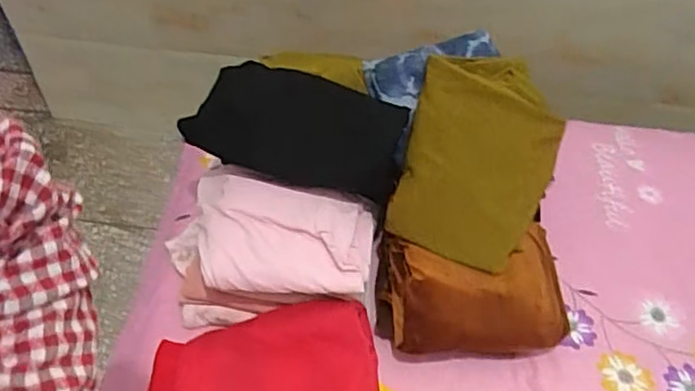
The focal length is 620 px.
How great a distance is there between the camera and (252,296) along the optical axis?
0.779m

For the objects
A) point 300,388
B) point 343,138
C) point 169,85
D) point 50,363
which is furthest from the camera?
point 169,85

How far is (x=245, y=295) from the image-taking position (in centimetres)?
78.4

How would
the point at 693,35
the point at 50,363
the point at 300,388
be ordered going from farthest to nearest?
the point at 693,35, the point at 300,388, the point at 50,363

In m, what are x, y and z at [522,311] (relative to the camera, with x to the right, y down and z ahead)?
(0.216, 0.144, 0.764)

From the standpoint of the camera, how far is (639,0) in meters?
1.176

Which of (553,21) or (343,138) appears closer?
(343,138)

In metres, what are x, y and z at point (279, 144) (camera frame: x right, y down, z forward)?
(-0.086, -0.064, 0.776)

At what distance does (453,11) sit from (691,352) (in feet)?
2.601

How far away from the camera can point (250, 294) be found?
78.1 centimetres

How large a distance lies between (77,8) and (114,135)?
1.149 ft

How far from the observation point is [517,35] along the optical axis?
1.302m

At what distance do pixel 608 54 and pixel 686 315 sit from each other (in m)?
0.641

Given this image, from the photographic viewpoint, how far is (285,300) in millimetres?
766

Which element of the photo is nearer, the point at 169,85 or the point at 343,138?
the point at 343,138

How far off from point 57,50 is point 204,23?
0.411m

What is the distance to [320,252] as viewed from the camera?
751mm

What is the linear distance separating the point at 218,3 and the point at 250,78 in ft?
1.964

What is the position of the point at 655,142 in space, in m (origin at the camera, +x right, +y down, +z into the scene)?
(0.502, -0.086, 1.007)

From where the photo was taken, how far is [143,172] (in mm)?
1566

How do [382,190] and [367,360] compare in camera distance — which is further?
[382,190]

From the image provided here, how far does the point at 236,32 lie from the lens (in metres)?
1.352

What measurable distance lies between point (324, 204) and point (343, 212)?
25mm
